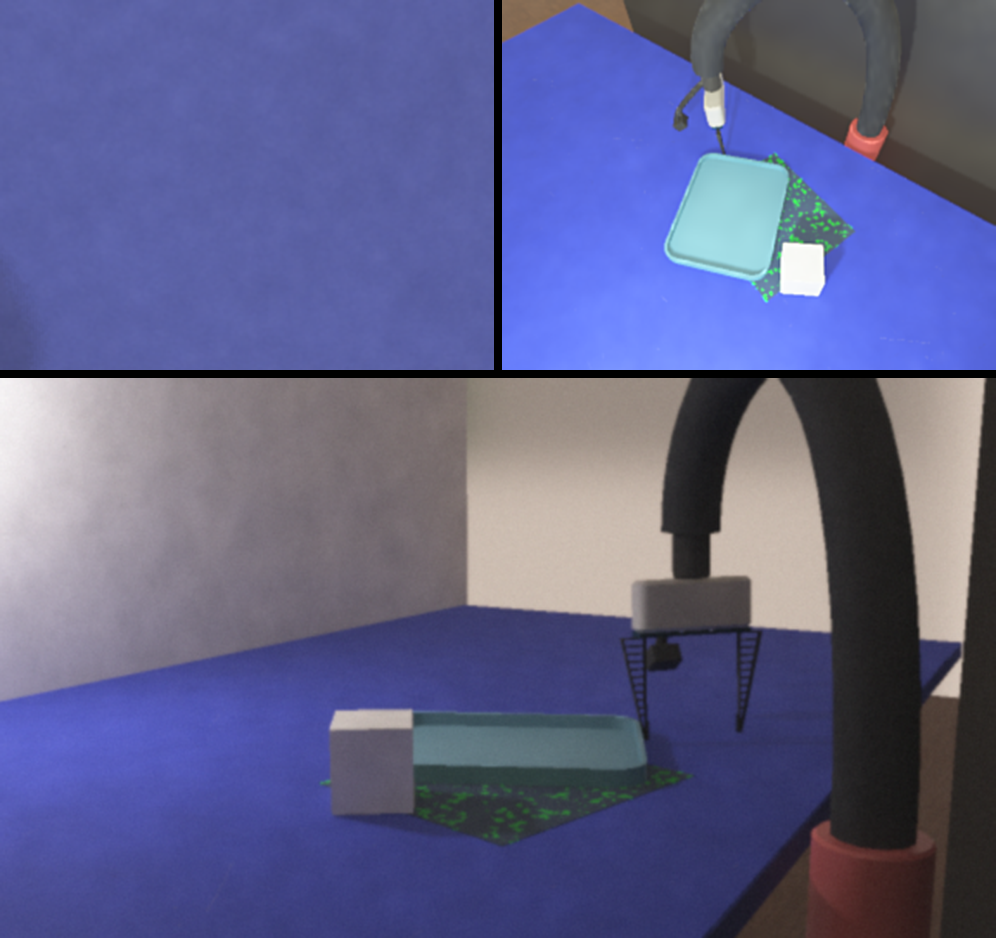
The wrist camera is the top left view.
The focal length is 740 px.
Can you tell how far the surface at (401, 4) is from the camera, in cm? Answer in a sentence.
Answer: The distance from the camera to the surface at (401, 4) is 6.8cm.
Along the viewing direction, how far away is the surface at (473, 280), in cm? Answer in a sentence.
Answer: The camera sees the surface at (473, 280) at a depth of 8.7cm.
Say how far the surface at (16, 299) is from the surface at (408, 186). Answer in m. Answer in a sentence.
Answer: The actual distance between the surface at (16, 299) and the surface at (408, 186) is close to 0.046m.
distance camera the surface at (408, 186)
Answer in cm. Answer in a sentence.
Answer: From the viewpoint of this photo, the surface at (408, 186) is 7.9cm away.
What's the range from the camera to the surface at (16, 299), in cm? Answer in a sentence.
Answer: The distance between the lens and the surface at (16, 299) is 8.5cm.
